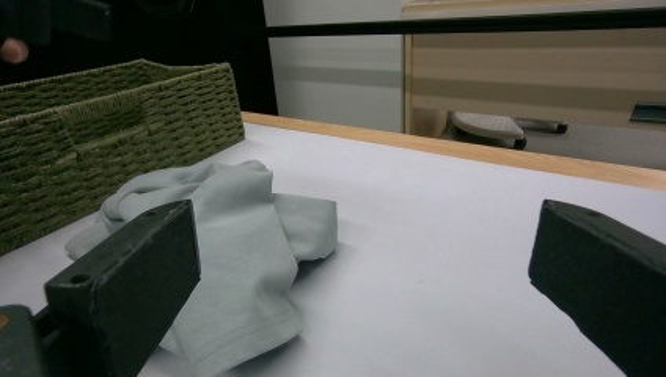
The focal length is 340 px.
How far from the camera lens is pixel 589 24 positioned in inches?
32.56

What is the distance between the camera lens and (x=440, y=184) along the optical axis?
0.372 meters

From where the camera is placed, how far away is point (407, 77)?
1.439 metres

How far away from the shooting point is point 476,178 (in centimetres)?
37.8

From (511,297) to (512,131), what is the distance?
5.559 ft

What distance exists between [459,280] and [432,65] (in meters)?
1.306

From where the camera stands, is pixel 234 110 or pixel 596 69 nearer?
pixel 234 110

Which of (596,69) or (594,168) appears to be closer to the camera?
(594,168)

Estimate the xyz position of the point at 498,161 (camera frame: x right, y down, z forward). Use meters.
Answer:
(0.222, -0.036, 0.454)

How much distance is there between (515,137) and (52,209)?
1826 mm

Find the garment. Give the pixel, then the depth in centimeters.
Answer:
(226, 228), 23.4 centimeters

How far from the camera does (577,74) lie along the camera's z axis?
113.7 cm

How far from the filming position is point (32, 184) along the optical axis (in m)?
0.343

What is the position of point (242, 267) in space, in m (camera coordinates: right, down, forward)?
(-0.055, 0.049, 0.208)

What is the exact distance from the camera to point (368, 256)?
282 mm

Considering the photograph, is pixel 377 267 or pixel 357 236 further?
pixel 357 236

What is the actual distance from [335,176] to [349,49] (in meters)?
1.223

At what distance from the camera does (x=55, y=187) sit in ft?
1.180
